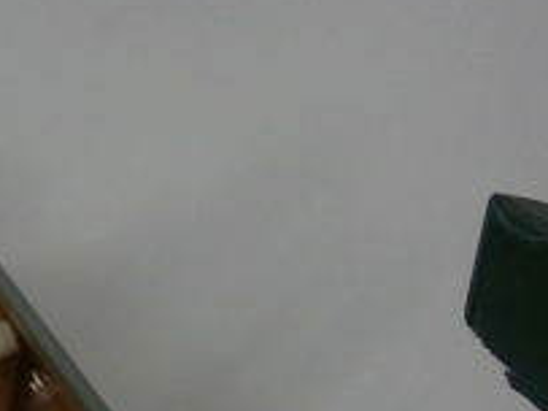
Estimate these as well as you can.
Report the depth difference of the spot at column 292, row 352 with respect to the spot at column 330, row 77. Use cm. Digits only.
-9.0
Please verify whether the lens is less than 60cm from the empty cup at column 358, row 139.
Not found
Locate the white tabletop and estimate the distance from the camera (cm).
column 311, row 93, 32.9cm
